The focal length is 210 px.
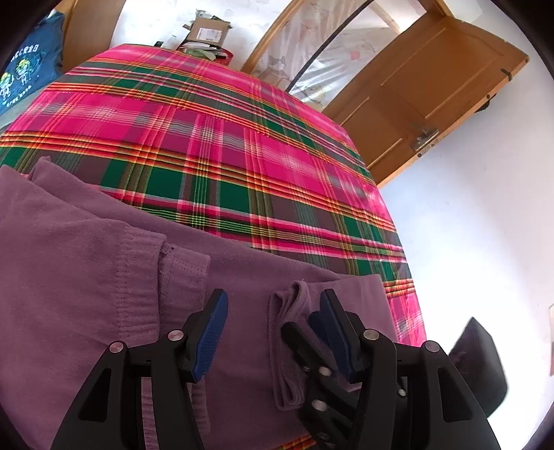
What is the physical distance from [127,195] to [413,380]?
0.758 ft

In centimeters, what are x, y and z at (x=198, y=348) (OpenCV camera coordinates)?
(-3.0, 4.2, 7.1)

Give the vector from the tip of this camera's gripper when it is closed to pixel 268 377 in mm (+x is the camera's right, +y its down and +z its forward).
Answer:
(-6, 73, 9)

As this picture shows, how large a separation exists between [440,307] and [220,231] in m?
1.213

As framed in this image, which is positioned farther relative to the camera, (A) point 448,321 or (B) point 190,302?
(A) point 448,321

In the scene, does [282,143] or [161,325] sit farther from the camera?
[282,143]

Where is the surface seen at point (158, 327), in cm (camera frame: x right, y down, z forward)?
(-6.8, 5.2, 10.1)

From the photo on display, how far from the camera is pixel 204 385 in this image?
0.340ft

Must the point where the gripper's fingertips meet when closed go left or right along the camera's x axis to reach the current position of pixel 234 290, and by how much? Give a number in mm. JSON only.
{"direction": "left", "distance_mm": 32}

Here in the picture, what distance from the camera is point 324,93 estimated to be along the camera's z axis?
1.501 m

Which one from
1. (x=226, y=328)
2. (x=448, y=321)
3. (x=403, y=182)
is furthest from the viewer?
(x=403, y=182)

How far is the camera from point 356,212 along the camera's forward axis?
0.365 metres

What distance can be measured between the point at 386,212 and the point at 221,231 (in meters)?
0.413

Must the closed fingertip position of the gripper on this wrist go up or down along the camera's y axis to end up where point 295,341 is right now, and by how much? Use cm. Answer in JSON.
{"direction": "down", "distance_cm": 4.0}

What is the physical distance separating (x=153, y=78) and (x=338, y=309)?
16.72 inches

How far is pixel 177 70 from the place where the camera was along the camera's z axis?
11.61 inches

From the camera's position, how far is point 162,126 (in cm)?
21.2

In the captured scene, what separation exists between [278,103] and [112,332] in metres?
0.527

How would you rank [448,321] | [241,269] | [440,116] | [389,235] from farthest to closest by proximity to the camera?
[448,321]
[440,116]
[389,235]
[241,269]

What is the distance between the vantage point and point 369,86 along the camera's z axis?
1170 mm

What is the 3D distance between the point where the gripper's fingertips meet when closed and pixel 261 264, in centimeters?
5.3

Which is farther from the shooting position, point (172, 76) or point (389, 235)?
point (389, 235)

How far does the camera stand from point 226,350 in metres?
0.134

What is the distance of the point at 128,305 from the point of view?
0.319ft

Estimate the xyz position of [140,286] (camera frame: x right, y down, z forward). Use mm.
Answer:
(-78, 28, 103)

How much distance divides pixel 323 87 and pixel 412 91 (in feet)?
2.741

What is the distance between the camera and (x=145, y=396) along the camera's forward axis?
76 millimetres
